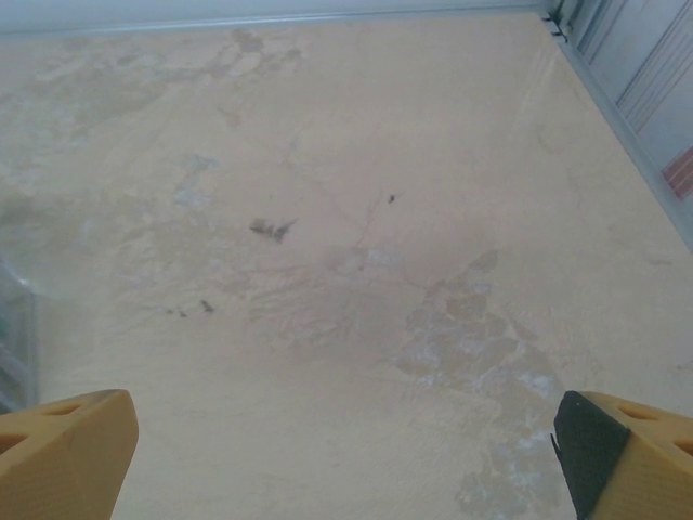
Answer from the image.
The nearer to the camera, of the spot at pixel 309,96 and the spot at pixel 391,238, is the spot at pixel 391,238.
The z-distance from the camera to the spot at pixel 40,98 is 15.6 inches.
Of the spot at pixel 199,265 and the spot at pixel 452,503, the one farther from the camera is the spot at pixel 199,265.
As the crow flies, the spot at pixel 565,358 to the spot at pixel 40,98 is 19.5 inches.
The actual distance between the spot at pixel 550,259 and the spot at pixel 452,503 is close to 7.3 inches.
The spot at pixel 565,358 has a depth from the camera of 11.0 inches.
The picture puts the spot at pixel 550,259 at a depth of 12.5 inches.
